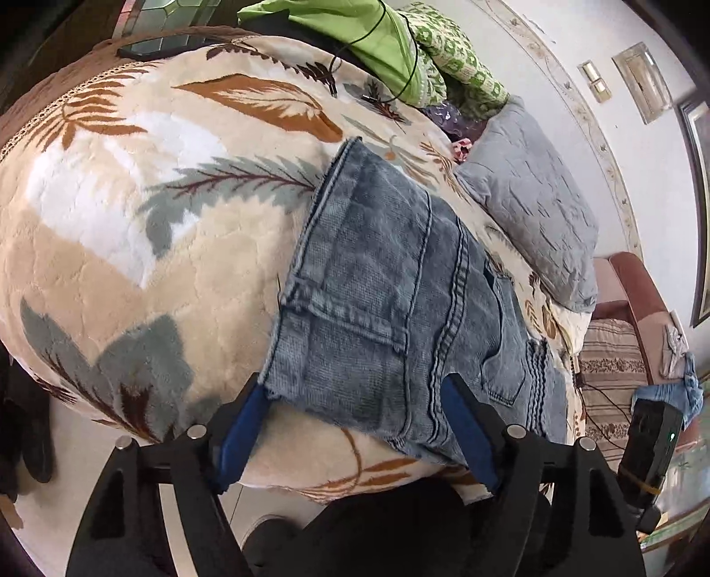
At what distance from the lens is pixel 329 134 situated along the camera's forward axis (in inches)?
8.83

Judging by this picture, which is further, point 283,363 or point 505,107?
point 505,107

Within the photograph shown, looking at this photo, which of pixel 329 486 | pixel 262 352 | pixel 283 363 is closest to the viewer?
pixel 283 363

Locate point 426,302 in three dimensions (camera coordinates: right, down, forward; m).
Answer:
(0.041, -0.002, 0.151)

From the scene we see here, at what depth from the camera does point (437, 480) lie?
21.0 cm

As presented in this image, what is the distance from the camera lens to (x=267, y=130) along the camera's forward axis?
0.550ft

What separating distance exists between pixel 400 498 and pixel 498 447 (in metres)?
0.172

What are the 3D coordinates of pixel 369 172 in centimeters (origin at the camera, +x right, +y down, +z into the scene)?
(1.0, -8.3, 15.6)

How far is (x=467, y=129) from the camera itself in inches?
24.12

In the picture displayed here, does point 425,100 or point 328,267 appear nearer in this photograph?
point 328,267

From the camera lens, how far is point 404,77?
0.378m

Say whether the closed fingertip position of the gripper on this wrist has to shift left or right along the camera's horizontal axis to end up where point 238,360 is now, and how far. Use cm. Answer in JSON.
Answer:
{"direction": "left", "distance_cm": 5.1}

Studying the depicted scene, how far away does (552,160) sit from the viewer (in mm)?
539

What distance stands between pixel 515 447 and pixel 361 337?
79 mm

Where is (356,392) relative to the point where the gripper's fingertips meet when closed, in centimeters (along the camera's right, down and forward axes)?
(0.1, 0.1, -2.0)

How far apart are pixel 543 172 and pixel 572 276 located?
305 mm

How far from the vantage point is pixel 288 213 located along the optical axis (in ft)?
0.495

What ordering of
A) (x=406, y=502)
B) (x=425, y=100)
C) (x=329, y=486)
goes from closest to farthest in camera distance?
(x=329, y=486), (x=406, y=502), (x=425, y=100)

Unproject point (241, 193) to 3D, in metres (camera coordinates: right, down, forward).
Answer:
(-0.063, -0.063, 0.135)

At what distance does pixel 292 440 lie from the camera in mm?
121

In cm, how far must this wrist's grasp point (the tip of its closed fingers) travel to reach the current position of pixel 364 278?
4.8

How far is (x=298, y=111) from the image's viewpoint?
20.1 centimetres

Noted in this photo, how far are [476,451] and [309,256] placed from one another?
0.105 meters

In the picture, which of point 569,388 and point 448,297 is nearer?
point 448,297

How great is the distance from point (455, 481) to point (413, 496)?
0.175 ft

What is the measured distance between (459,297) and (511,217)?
533mm

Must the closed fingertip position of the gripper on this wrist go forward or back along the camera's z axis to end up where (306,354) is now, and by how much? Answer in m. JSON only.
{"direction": "back", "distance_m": 0.025}
